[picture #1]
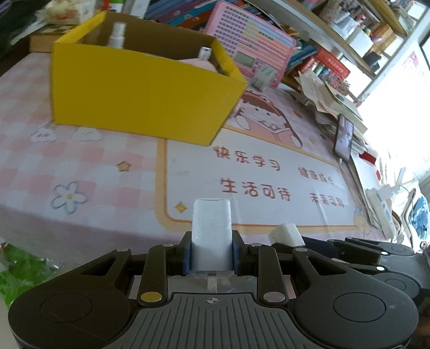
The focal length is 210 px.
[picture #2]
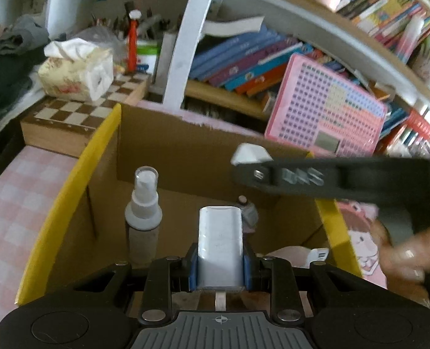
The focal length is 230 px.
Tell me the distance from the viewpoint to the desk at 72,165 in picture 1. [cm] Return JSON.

{"answer_cm": 20.1}

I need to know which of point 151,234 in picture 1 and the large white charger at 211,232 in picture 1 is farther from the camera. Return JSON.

{"answer": "point 151,234 in picture 1"}

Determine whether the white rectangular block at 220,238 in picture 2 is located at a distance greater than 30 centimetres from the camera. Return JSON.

{"answer": false}

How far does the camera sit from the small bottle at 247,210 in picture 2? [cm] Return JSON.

{"answer_cm": 26.9}

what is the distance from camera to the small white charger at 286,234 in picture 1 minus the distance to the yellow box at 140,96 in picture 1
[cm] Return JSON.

{"answer_cm": -3.2}

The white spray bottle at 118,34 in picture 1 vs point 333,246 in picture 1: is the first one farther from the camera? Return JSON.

{"answer": true}

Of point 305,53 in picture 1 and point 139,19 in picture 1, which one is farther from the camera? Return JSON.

{"answer": "point 305,53 in picture 1"}

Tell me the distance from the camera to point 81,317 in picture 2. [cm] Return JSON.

{"answer_cm": 5.0}

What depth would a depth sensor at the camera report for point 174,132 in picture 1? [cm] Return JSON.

{"answer_cm": 28.6}

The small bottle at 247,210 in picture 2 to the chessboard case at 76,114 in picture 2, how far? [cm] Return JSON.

{"answer_cm": 29.0}

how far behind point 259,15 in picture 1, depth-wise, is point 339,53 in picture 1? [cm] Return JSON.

{"answer_cm": 28.1}

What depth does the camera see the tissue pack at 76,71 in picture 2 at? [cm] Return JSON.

{"answer_cm": 29.0}

